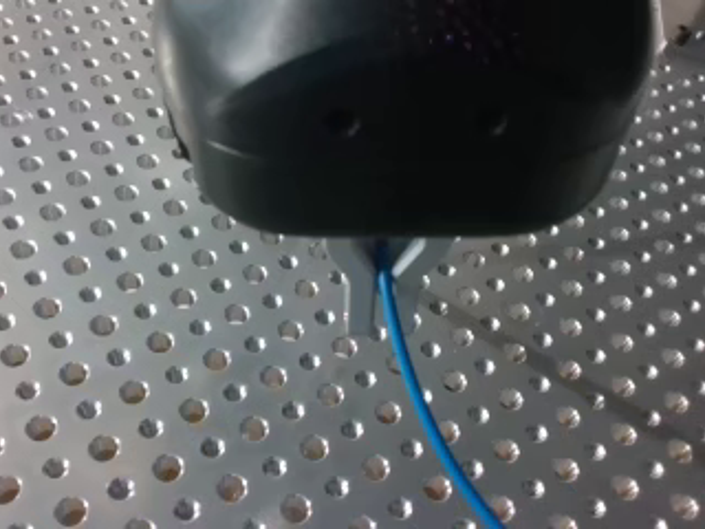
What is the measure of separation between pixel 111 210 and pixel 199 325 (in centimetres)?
6.2

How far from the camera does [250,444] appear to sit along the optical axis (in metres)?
0.206

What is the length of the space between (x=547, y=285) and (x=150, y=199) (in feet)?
0.529

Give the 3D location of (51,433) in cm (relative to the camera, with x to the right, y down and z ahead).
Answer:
(-9.1, 5.1, 19.9)

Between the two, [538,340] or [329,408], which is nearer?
[329,408]

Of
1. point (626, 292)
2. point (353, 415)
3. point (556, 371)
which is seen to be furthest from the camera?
point (626, 292)

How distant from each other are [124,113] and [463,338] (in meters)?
0.175

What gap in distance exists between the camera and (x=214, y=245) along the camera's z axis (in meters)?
0.254

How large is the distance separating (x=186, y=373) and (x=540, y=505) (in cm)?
12.1

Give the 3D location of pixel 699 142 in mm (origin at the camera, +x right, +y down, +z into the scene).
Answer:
(178, -62, 353)

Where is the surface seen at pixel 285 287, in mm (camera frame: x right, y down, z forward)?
(-25, 9, 247)

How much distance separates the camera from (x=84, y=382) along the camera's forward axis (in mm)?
209

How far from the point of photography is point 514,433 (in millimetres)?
225

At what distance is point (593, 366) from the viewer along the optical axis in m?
0.249

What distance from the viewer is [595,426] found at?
23.3cm

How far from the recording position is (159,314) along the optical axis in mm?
230

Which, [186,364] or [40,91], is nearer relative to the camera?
[186,364]

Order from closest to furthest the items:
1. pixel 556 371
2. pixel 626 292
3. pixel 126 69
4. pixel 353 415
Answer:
1. pixel 353 415
2. pixel 556 371
3. pixel 626 292
4. pixel 126 69

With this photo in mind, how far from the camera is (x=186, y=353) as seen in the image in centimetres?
22.2

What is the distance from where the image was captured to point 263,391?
21.9cm

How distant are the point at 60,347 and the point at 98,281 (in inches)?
1.10

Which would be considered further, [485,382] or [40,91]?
[40,91]
